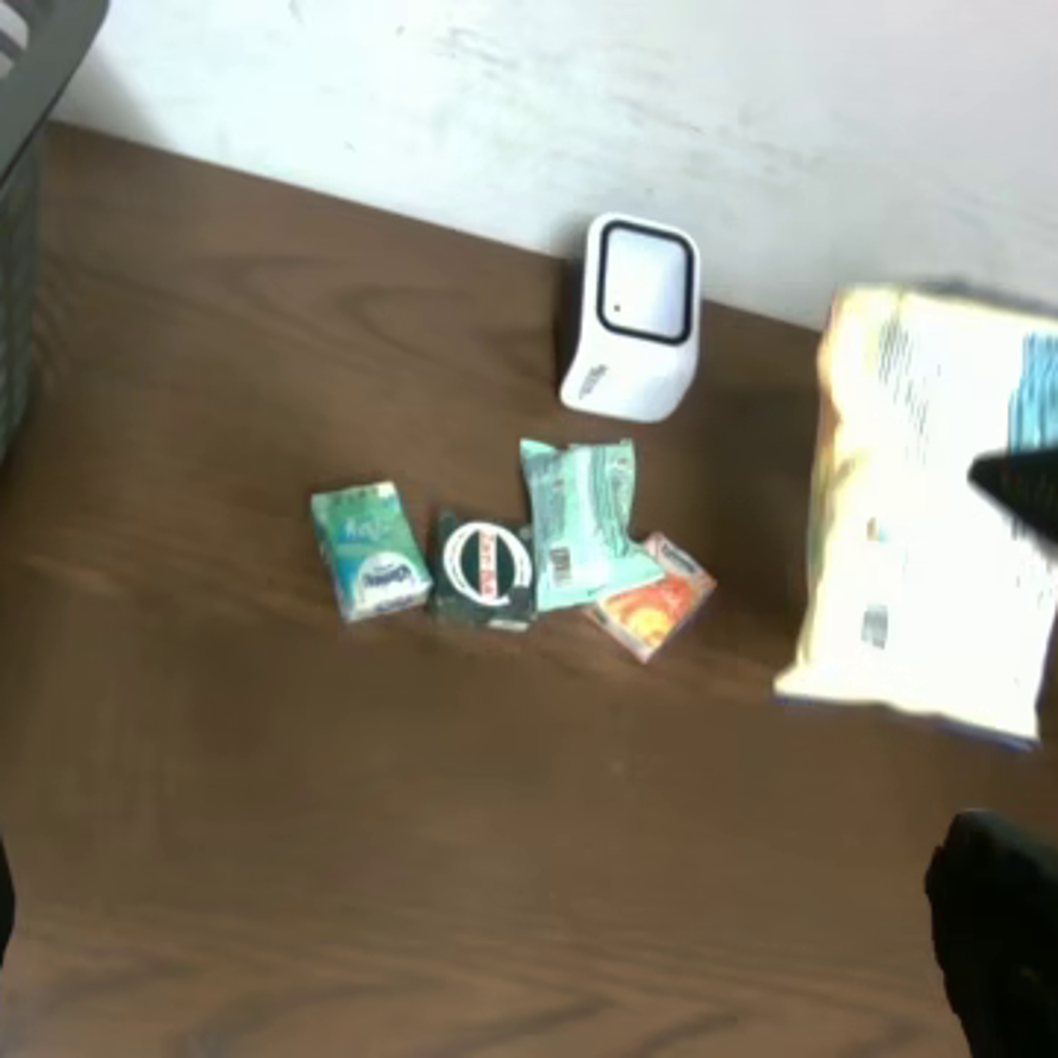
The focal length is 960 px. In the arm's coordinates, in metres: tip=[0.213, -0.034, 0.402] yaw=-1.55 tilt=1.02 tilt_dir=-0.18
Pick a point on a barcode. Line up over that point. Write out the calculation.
Barcode: pixel (877, 612)
Where the gripper would land: (175, 1039)
Offset right in the picture: about 0.286 m
Offset up in the picture: about 0.178 m
Picture right, in the arm's axes = (cos(yaw), sin(yaw)) = (cos(-1.55), sin(-1.55)) = (0.021, -1.000)
Picture up, in the arm's axes = (-sin(yaw), cos(yaw)) = (1.000, 0.021)
Move = offset right * picture right + offset up * picture up = 0.286 * (0.021, -1.000) + 0.178 * (1.000, 0.021) = (0.184, -0.282) m
Target = tip + move = (0.213, -0.034) + (0.184, -0.282) = (0.397, -0.316) m
Distance to move = sqrt(0.184^2 + (-0.282)^2) = 0.337 m
Lined up to begin with (within 0.02 m)? 0.337 >= 0.02, so no
